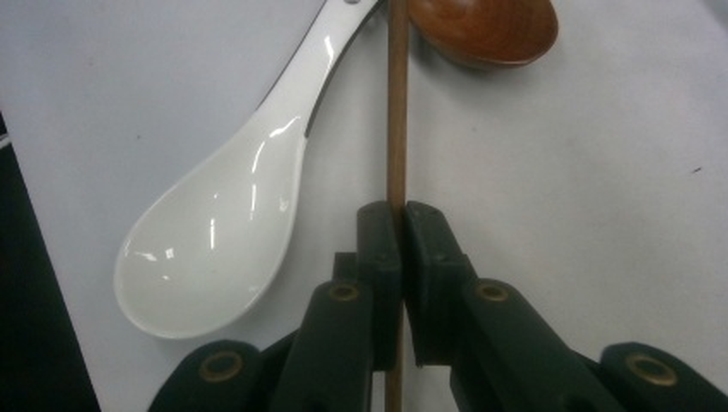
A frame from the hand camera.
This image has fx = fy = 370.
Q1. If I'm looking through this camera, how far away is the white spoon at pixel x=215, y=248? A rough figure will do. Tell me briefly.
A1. Somewhere near 11 centimeters.

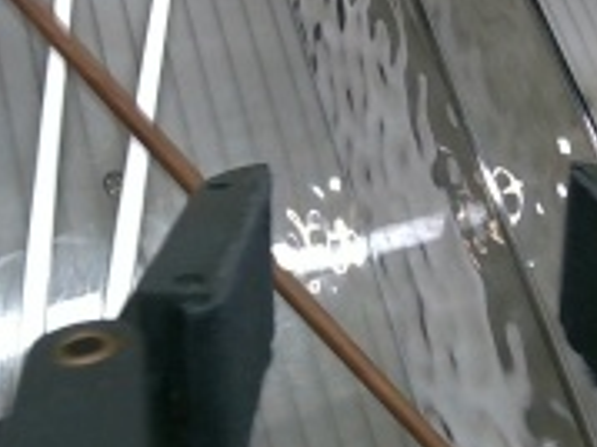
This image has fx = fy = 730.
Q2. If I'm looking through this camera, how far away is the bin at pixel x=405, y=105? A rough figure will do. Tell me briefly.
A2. Somewhere near 20 centimeters.

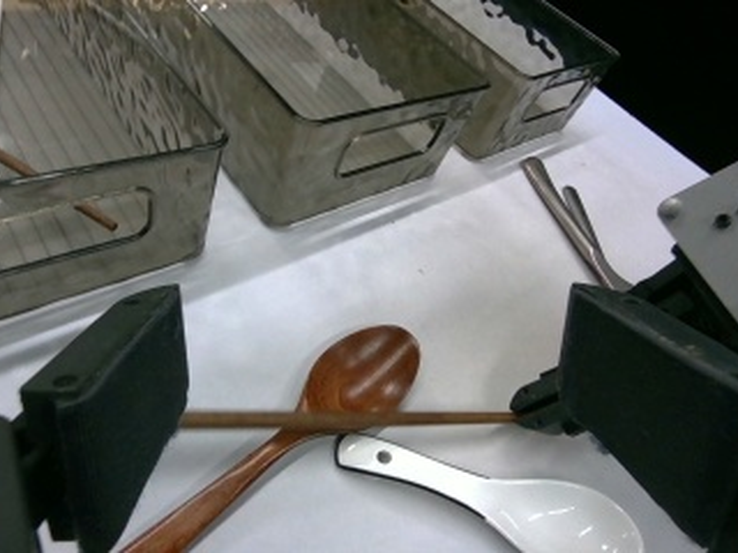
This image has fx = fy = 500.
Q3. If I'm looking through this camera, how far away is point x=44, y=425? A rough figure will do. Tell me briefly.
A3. Somewhere near 6 centimeters.

